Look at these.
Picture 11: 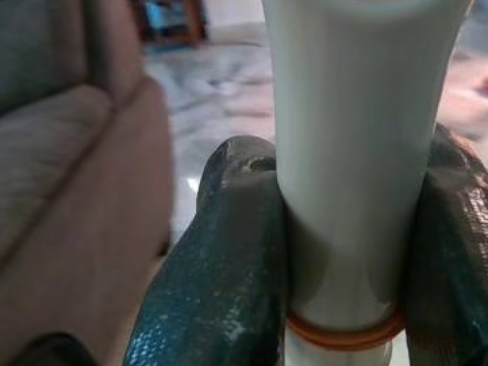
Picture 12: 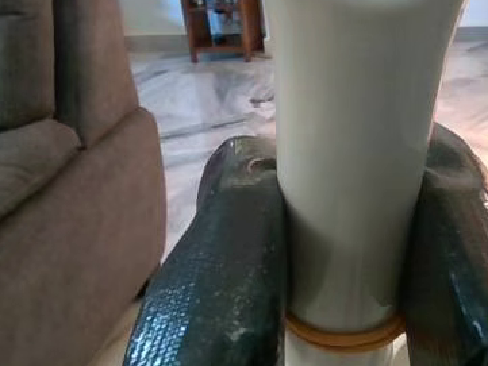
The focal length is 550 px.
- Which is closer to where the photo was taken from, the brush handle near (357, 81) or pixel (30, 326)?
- The brush handle near (357, 81).
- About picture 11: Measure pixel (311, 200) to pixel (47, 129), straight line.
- 34.9 in.
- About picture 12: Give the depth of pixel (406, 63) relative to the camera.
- 2.4 in.
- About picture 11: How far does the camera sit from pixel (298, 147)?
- 2.8 in.
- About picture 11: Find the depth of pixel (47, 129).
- 35.3 in.
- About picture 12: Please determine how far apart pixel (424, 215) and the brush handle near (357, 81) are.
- 0.9 in.
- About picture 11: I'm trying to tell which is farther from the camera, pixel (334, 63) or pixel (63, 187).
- Pixel (63, 187).
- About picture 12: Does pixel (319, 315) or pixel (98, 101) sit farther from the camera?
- Pixel (98, 101).
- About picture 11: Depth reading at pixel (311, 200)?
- 2.9 in.
